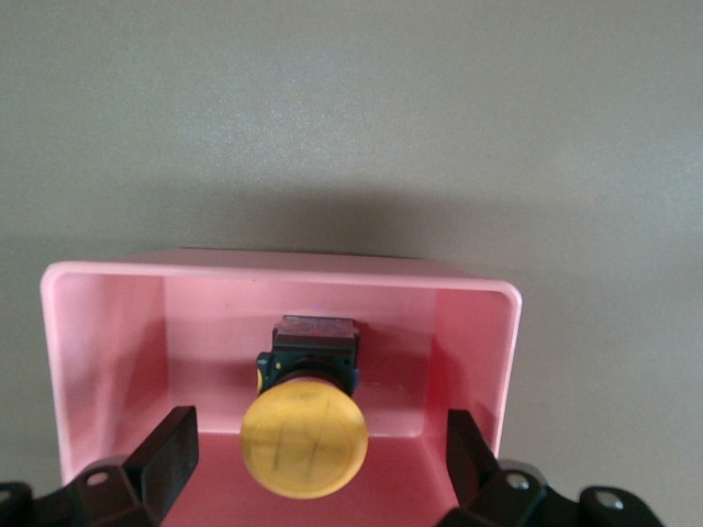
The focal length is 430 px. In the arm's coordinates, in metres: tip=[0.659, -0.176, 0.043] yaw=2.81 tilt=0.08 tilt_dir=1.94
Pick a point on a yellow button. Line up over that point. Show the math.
Yellow button: at (304, 441)
Going straight down, the gripper lands at: (326, 419)
Offset right in the image ≈ -0.006 m
Offset up in the image ≈ 0.014 m, ignoring height (the point only appears below the landing spot because of the viewpoint)
Image right, in the arm's axes = (cos(yaw), sin(yaw)) = (cos(2.81), sin(2.81)) = (-0.946, 0.326)
Image up, in the arm's axes = (-sin(yaw), cos(yaw)) = (-0.326, -0.946)
Move = offset right * image right + offset up * image up = -0.006 * (-0.946, 0.326) + 0.014 * (-0.326, -0.946) = (0.001, -0.015) m
Target = tip + move = (0.659, -0.176) + (0.001, -0.015) = (0.660, -0.191) m
Distance to move = sqrt(0.001^2 + (-0.015)^2) = 0.015 m
Lined up before the move (within 0.02 m)? 0.015 < 0.02, so yes
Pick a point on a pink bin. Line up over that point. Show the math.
Pink bin: at (275, 268)
Going straight down, the gripper lands at: (326, 419)
Offset right in the image ≈ -0.014 m
Offset up in the image ≈ 0.063 m
Image right, in the arm's axes = (cos(yaw), sin(yaw)) = (cos(2.81), sin(2.81)) = (-0.946, 0.326)
Image up, in the arm's axes = (-sin(yaw), cos(yaw)) = (-0.326, -0.946)
Move = offset right * image right + offset up * image up = -0.014 * (-0.946, 0.326) + 0.063 * (-0.326, -0.946) = (-0.007, -0.064) m
Target = tip + move = (0.659, -0.176) + (-0.007, -0.064) = (0.652, -0.240) m
Distance to move = sqrt((-0.007)^2 + (-0.064)^2) = 0.064 m
Lined up before the move (within 0.02 m)? 0.064 >= 0.02, so no
